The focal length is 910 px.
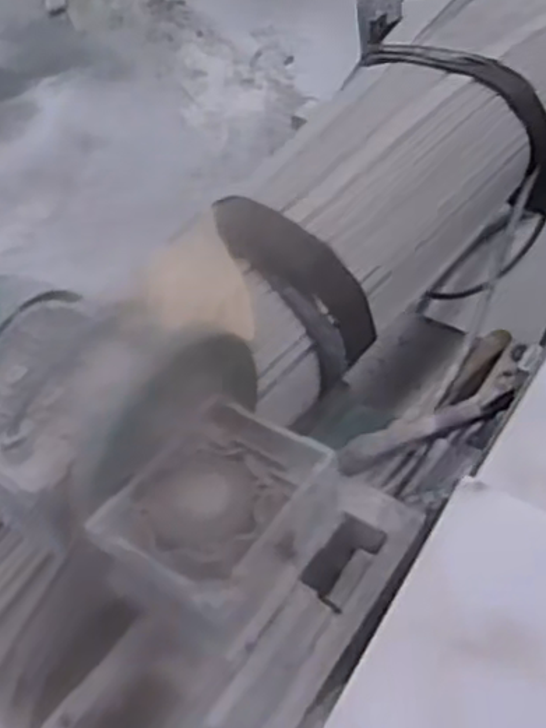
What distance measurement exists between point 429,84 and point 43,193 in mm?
1409

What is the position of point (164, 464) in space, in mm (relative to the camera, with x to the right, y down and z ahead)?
(-78, 70, 690)

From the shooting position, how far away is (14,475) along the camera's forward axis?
707mm

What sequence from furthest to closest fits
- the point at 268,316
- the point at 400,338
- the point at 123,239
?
the point at 123,239 → the point at 400,338 → the point at 268,316

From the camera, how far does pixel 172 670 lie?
2.414 feet

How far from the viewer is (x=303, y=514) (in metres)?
0.679

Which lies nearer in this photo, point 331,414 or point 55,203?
point 331,414

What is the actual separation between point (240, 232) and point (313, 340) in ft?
0.493

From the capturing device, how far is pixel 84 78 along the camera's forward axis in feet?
8.568

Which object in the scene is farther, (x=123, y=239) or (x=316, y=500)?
(x=123, y=239)

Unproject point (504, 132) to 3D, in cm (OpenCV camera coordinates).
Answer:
(29.5, -29.5, 110.7)

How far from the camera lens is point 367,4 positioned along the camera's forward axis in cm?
214.7

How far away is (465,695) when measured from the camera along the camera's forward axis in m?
0.614

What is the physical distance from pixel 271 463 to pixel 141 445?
97mm

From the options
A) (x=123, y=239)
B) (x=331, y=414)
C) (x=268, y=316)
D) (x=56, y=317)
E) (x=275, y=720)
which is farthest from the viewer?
(x=123, y=239)

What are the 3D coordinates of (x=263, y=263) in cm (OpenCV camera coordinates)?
(-1.1, -11.8, 104.5)

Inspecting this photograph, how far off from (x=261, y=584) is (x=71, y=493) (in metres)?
0.153

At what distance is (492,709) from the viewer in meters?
0.607

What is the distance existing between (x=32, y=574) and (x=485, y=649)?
437mm

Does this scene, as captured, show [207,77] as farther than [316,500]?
Yes

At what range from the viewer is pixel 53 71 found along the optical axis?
2.673m

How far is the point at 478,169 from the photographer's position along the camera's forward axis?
1112 mm

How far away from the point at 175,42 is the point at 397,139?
5.845ft
